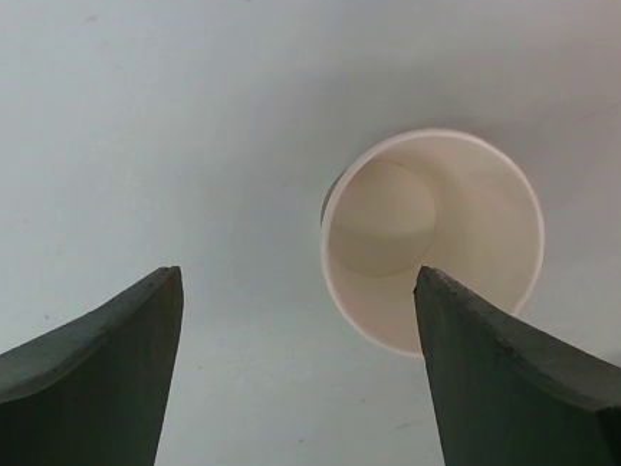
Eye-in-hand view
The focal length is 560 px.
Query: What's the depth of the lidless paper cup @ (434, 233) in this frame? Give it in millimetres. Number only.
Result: 307
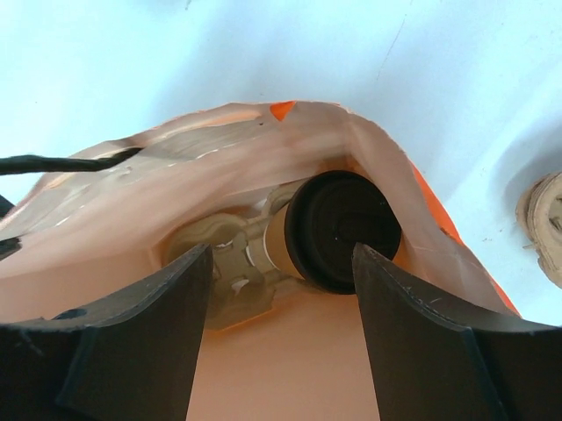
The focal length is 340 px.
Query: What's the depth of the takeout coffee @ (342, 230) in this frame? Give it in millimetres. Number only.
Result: 232
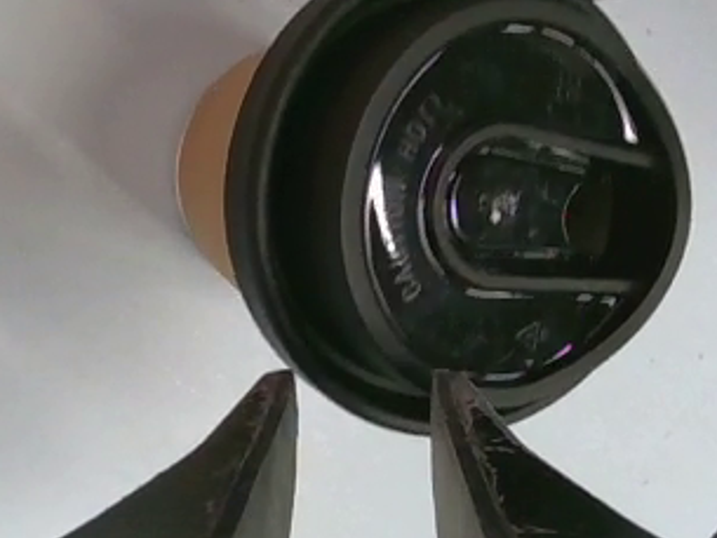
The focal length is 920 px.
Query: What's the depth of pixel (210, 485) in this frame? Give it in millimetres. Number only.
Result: 99
